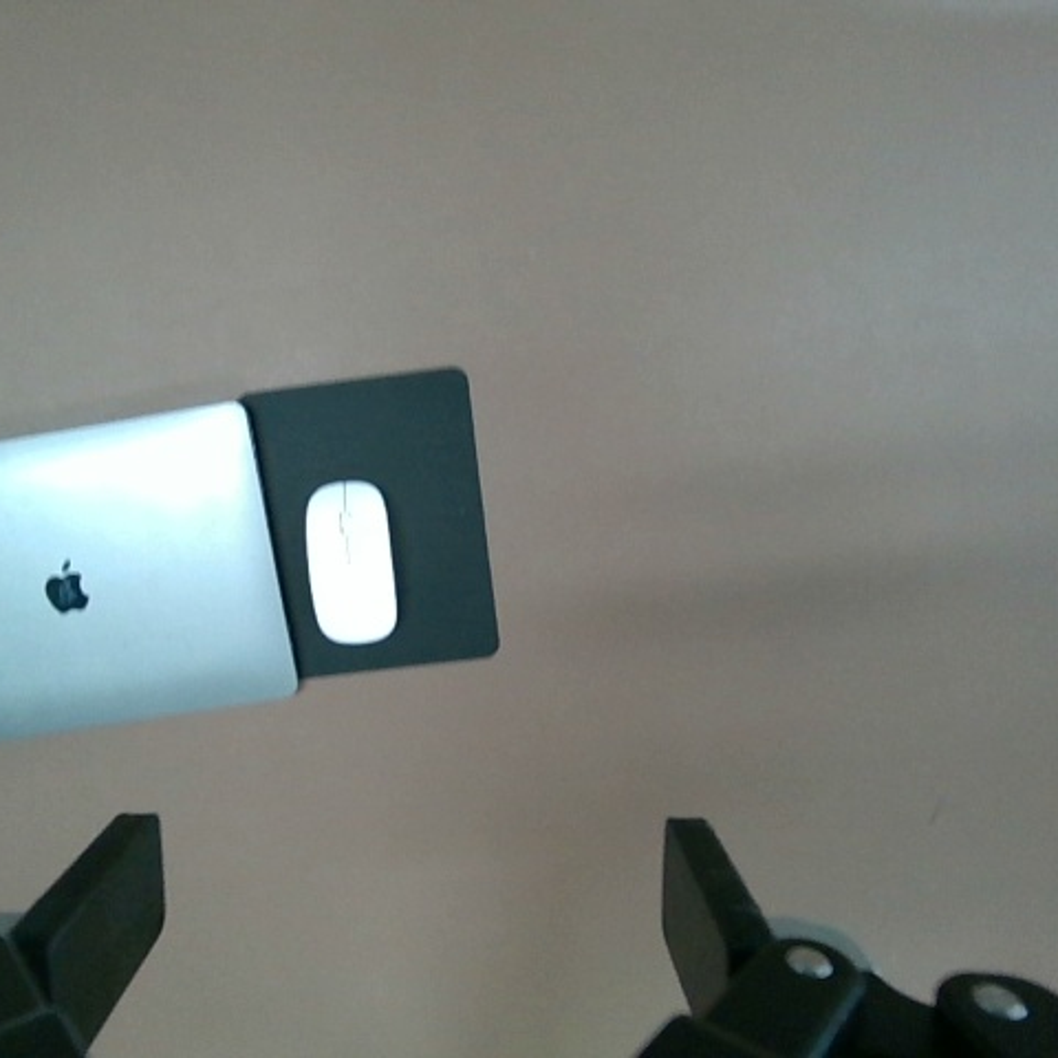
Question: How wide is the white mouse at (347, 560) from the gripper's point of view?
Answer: 0.056 m

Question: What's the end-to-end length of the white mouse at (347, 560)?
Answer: 0.114 m

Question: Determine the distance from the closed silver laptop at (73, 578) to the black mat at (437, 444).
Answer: 0.274 m

